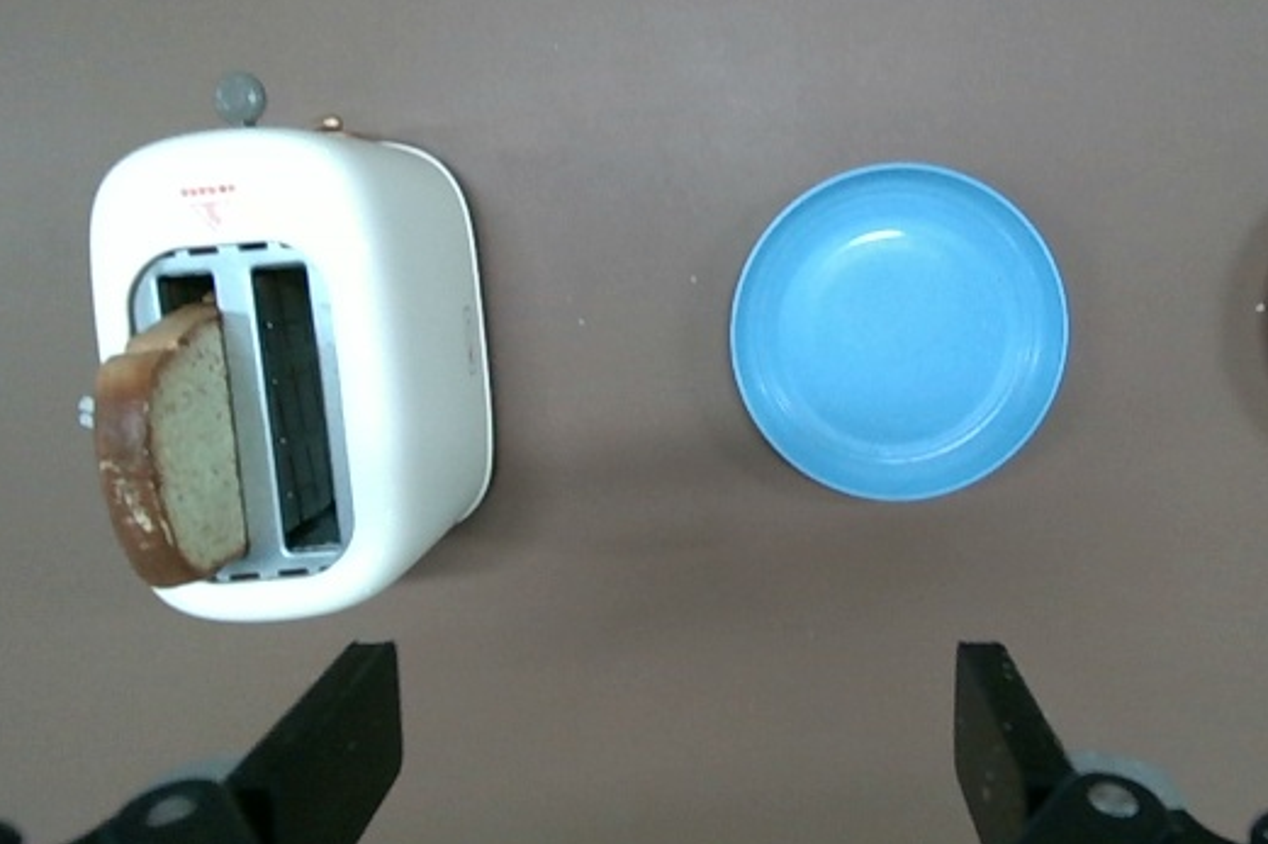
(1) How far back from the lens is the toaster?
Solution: 0.407 meters
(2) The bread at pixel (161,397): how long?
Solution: 0.102 meters
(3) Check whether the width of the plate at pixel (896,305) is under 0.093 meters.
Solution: no
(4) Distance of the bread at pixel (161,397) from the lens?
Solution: 0.358 meters
